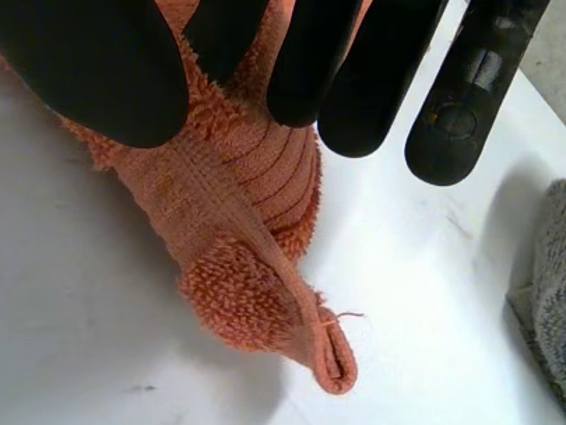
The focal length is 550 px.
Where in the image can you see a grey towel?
(565, 301)

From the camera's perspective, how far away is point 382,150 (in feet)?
0.885

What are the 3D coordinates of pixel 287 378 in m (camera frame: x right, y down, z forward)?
(0.001, 0.048, 0.163)

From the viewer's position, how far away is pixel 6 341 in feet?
0.386

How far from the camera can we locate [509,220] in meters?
0.331

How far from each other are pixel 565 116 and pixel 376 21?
21.84 inches

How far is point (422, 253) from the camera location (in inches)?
9.70

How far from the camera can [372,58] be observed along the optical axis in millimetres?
123

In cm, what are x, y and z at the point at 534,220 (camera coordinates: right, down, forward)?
(16.2, 0.5, 35.8)

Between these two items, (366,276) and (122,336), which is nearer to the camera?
(122,336)

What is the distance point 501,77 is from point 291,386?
0.334 feet

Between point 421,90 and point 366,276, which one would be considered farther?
point 421,90

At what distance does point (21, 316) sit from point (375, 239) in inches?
5.62

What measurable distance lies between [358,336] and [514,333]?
11.1 cm

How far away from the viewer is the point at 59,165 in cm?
14.5

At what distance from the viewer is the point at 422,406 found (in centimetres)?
19.7

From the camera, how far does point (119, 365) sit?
0.132 m

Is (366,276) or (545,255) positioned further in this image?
(545,255)
